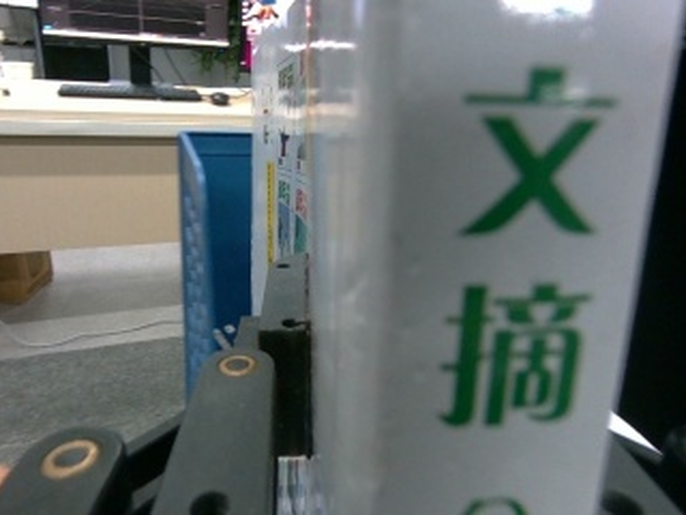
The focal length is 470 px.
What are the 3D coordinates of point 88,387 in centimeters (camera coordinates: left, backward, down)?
(74.2, -130.3, 37.9)

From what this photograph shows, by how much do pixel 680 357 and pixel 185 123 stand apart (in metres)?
1.32

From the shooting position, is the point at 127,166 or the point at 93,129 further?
the point at 127,166

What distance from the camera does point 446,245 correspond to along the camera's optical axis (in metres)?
0.04

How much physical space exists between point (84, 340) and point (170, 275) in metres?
0.51

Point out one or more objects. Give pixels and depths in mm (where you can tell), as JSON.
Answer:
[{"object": "rack", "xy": [215, 247]}, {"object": "book", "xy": [487, 267], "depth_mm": 45}]

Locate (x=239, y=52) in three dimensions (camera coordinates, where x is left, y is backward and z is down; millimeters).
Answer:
(394, -1725, -772)

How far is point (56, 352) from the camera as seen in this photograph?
140.8 centimetres

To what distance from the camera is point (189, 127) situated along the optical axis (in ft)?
4.36

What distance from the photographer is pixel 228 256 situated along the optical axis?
30.2 cm

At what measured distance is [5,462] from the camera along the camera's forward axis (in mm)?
1052

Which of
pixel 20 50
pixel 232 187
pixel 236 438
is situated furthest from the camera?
pixel 20 50

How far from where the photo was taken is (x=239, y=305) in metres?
0.32

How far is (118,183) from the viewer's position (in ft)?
4.35

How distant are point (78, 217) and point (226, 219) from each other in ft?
4.15

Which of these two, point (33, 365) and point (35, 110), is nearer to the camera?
point (35, 110)

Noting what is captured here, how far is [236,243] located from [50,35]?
160.1 cm

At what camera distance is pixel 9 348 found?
139.0 centimetres
